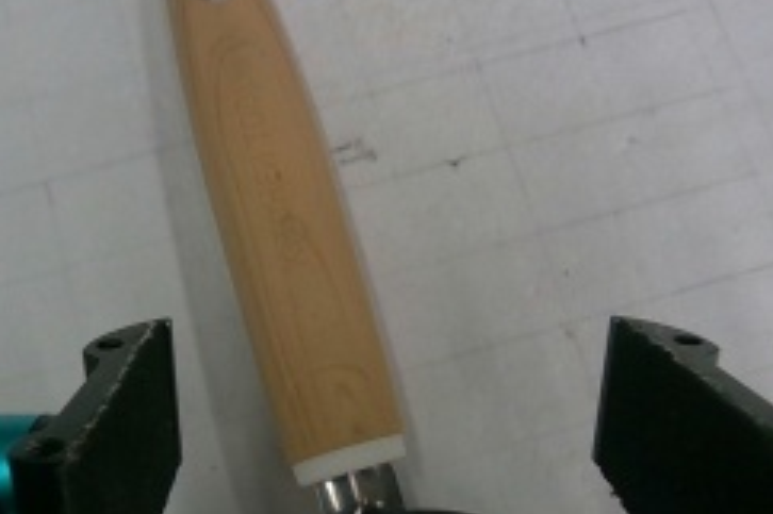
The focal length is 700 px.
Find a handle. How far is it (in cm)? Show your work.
Position in the image: (257, 129)
Edges: (218, 226), (338, 192)
Apparent size = sqrt((338 - 218)^2 + (226 - 192)^2) = 125 px
True size: about 2.3 cm
Distance = focal length * true size / apparent size = 700 * 2.3 / 125 = 12.9 cm
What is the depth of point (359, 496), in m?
0.12
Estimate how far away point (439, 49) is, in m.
0.15
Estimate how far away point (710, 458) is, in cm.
7.7
